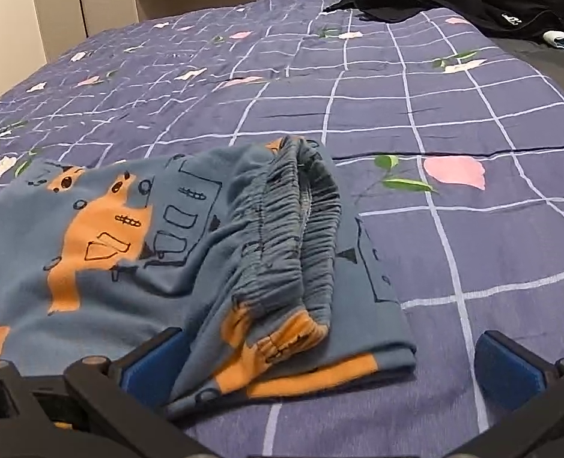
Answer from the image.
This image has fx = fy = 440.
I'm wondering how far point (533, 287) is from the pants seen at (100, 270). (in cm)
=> 17.5
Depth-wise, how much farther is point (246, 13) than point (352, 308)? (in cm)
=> 91.0
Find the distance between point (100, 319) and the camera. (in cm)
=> 16.2
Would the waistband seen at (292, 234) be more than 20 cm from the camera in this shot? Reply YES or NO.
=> NO
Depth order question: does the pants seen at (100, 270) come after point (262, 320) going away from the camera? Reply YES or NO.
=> YES
